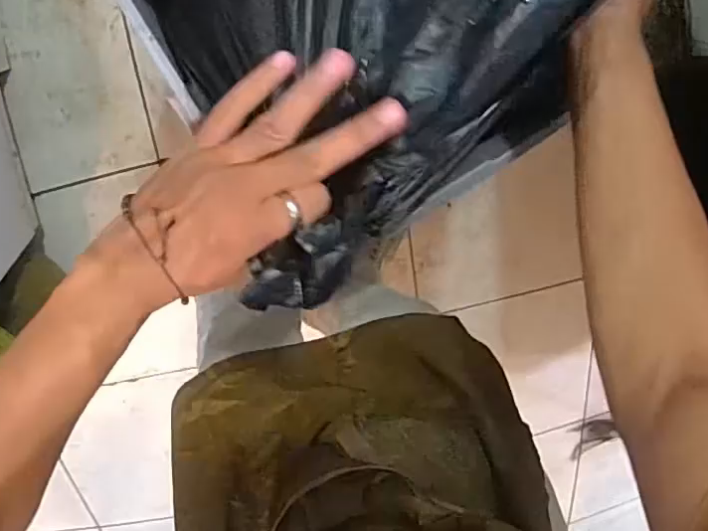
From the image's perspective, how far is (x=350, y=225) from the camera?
1.108 ft

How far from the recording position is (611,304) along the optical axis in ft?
1.142

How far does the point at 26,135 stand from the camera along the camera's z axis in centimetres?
90.1

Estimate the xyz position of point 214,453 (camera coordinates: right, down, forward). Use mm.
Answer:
(-133, 183, 562)

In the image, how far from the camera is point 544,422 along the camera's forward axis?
52.78 inches

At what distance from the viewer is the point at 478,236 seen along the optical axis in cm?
111.7

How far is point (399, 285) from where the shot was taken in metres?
1.117

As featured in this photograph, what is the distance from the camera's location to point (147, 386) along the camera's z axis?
1137 millimetres

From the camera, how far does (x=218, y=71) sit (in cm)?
41.2

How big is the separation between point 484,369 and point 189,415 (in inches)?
12.73

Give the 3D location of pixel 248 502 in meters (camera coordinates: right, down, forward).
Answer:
(-0.090, 0.211, 0.511)

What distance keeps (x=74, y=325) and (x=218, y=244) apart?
9.2 cm

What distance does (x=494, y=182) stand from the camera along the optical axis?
1087 millimetres

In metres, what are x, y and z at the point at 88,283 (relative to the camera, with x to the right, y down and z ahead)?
(-0.146, 0.010, 0.317)
